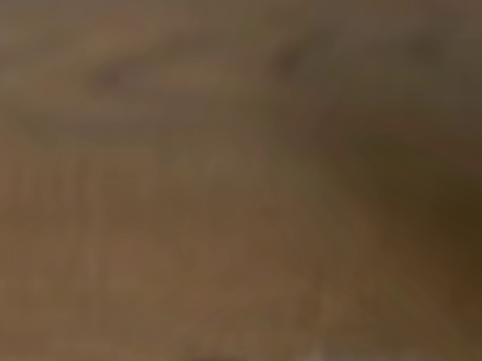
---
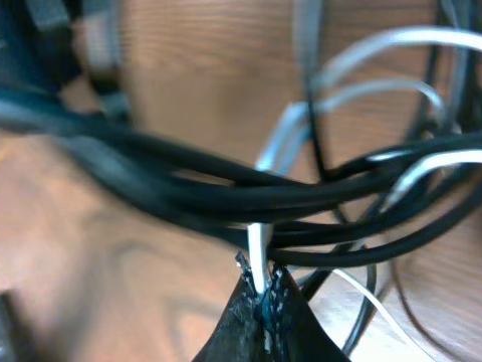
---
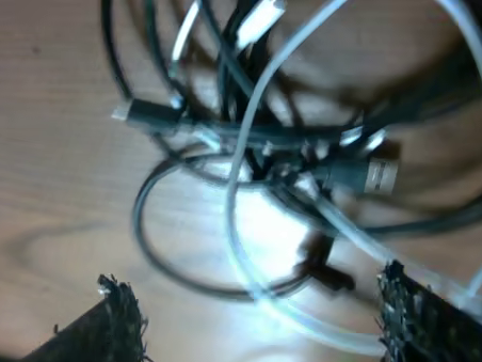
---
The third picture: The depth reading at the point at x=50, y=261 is 25.4 cm.
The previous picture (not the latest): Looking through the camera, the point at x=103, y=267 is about 37.0 cm away.
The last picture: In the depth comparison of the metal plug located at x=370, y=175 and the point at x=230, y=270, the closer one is the metal plug located at x=370, y=175.
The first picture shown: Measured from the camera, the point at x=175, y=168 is 47.3 cm away.
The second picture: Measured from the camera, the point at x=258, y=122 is 27.7 cm away.
